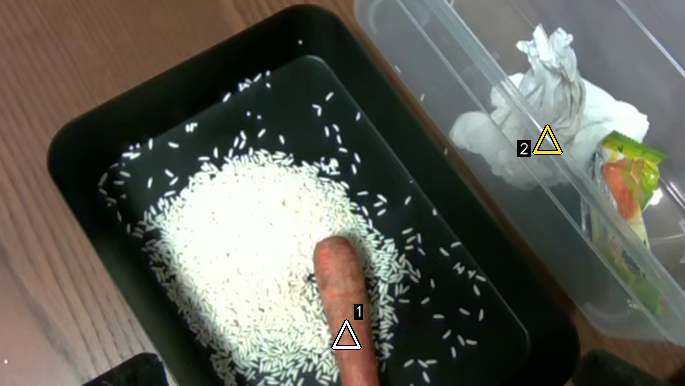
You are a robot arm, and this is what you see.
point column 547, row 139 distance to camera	0.217 meters
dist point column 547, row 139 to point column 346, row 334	0.145 meters
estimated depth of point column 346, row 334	0.249 meters
